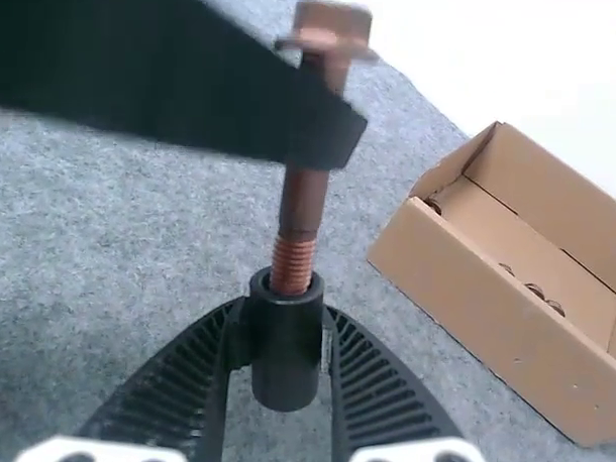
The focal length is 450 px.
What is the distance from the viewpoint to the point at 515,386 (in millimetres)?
303

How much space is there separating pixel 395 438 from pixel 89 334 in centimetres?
19.8

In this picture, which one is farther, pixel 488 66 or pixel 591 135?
pixel 488 66

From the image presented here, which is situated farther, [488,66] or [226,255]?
[488,66]

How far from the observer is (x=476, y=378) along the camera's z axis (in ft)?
0.989

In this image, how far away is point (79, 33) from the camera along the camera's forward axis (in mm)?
50

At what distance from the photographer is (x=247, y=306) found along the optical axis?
12.0 cm

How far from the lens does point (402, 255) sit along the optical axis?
0.315 meters

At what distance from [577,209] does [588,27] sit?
0.167 m

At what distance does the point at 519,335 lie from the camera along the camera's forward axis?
0.937 ft

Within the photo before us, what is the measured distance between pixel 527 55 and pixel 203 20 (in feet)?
1.586

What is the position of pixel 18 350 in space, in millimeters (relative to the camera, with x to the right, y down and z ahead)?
(-136, 56, 216)

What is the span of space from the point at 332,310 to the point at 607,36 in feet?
1.420

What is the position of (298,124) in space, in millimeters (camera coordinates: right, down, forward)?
(-2, -20, 83)

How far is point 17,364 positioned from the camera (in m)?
0.212

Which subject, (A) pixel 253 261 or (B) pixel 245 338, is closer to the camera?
(B) pixel 245 338

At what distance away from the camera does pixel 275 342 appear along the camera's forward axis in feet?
0.381

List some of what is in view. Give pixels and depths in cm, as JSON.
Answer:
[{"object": "sleeve", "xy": [283, 364], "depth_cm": 12.0}]
